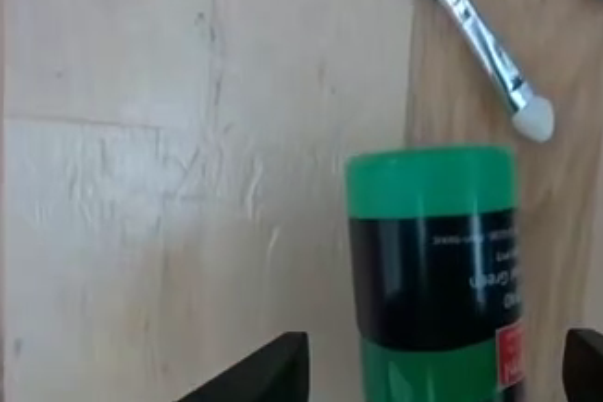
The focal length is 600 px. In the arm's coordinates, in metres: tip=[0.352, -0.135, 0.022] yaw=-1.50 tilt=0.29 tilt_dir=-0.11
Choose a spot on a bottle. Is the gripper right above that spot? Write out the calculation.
Bottle: pixel (441, 362)
Where the gripper would land: (447, 360)
Offset right in the picture ~ -0.001 m
Offset up in the picture ~ -0.001 m
Picture right, in the arm's axes = (cos(yaw), sin(yaw)) = (cos(-1.50), sin(-1.50)) = (0.071, -0.997)
Picture up, in the arm's axes = (-sin(yaw), cos(yaw)) = (0.997, 0.071)
Move = offset right * picture right + offset up * picture up = -0.001 * (0.071, -0.997) + (-0.001) * (0.997, 0.071) = (-0.001, 0.001) m
New position = tip + move = (0.352, -0.135) + (-0.001, 0.001) = (0.351, -0.134) m
Distance to move = sqrt((-0.001)**2 + 0.001**2) = 0.001 m
Lined up (within 0.02 m)? 0.001 < 0.02, so yes
